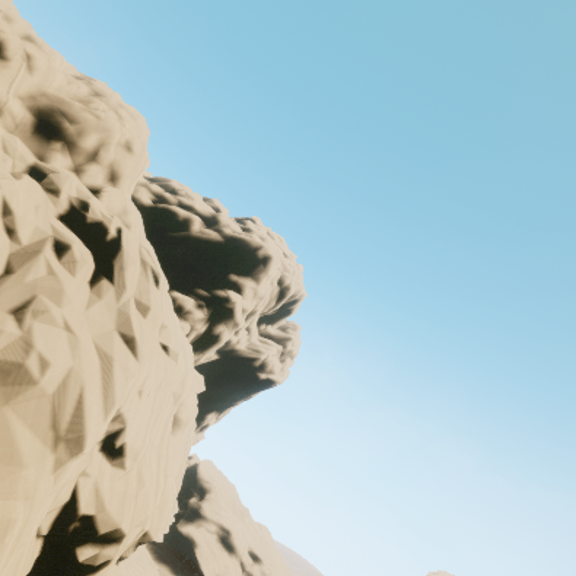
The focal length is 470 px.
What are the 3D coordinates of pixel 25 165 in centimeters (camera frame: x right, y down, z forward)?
(-1124, -524, 1866)

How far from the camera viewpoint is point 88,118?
76.9 feet

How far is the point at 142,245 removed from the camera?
66.1ft

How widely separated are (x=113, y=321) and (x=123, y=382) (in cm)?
248

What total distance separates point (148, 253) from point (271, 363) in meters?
30.3

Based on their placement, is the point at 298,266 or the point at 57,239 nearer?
the point at 57,239

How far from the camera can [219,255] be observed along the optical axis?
3823 centimetres

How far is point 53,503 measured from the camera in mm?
12855

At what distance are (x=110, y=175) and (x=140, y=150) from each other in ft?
9.83

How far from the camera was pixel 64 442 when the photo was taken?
11862mm

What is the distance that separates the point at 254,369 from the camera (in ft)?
154

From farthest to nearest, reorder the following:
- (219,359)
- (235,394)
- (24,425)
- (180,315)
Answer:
(235,394)
(219,359)
(180,315)
(24,425)

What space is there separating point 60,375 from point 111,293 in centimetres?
451

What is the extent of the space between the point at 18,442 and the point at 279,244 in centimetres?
4043

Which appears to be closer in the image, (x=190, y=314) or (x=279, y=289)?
(x=190, y=314)

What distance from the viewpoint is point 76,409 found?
41.4ft

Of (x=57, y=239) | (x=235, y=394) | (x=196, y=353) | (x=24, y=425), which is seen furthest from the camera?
(x=235, y=394)

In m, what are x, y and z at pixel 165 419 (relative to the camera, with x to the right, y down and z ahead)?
(-5.32, 5.64, 19.30)

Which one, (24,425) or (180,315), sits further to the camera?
(180,315)

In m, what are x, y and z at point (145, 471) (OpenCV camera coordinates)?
(-5.59, 7.13, 17.28)

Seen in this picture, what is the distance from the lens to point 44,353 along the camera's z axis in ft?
41.2

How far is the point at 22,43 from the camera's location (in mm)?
23145

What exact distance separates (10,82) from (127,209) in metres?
8.16
